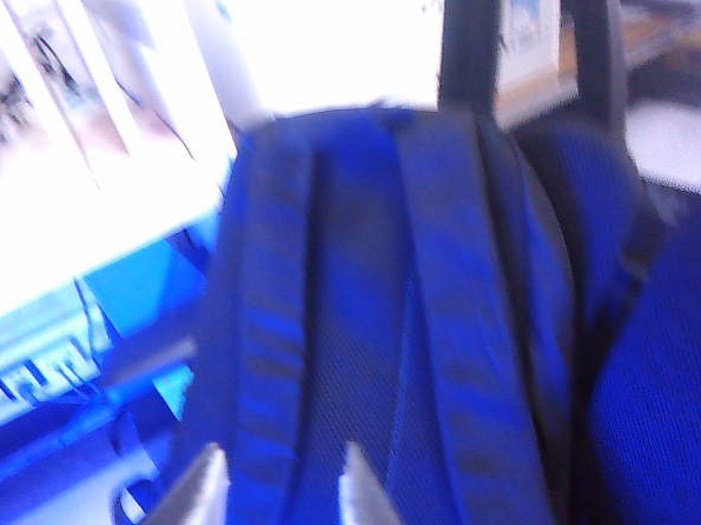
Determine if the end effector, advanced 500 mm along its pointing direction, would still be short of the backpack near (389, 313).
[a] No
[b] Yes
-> [a] No
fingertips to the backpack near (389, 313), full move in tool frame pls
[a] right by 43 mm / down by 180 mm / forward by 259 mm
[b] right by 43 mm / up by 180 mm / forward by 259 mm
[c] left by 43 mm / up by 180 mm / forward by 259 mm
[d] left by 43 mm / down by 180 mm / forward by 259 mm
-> [a] right by 43 mm / down by 180 mm / forward by 259 mm
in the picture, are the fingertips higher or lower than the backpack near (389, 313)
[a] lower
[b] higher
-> [a] lower
